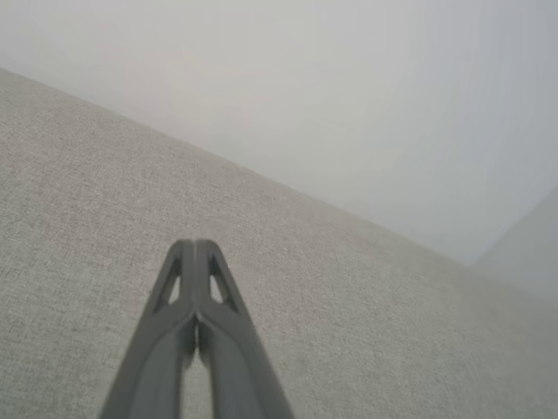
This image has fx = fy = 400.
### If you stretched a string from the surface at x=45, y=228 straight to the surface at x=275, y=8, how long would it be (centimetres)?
~45.9 centimetres

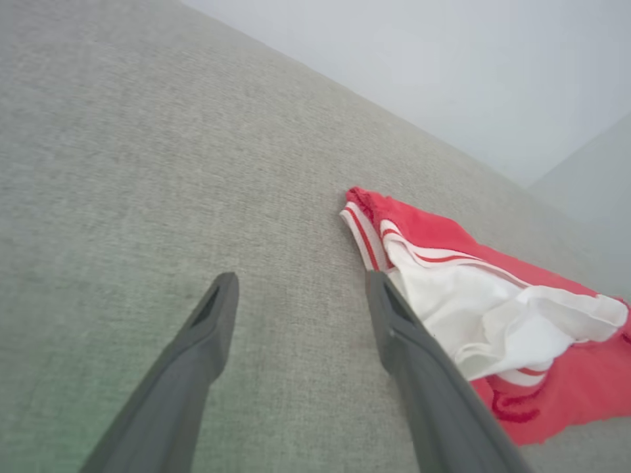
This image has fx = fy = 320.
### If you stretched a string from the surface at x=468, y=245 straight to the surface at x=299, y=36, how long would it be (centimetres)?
~42.0 centimetres

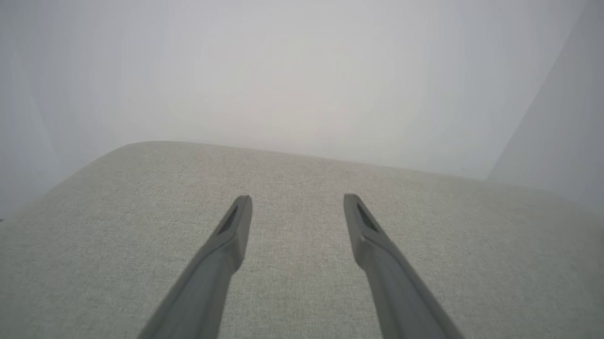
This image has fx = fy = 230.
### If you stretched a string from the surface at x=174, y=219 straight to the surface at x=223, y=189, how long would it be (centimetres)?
~7.9 centimetres

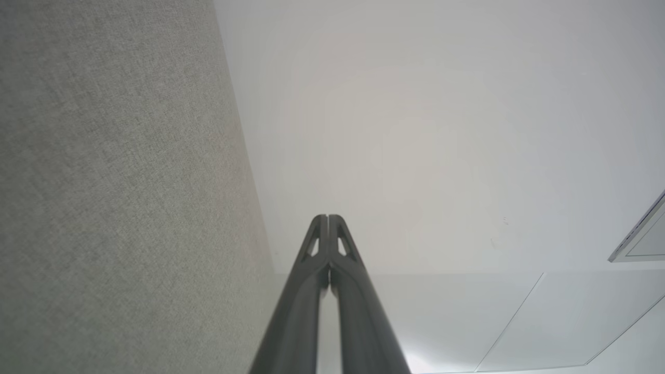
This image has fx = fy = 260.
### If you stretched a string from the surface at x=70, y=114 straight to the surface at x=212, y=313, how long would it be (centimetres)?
~21.9 centimetres

